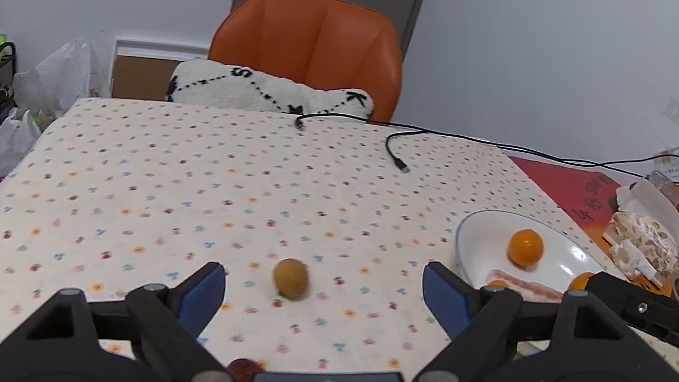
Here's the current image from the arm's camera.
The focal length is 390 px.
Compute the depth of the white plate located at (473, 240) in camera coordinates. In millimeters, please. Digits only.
339
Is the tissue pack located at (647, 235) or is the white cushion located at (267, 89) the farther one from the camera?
white cushion
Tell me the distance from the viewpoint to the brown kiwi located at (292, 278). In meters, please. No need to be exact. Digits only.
0.26
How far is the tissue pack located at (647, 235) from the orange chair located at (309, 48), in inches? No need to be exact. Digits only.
33
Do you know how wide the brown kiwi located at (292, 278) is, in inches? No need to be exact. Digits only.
1
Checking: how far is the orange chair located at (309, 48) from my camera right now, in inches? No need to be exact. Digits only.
37
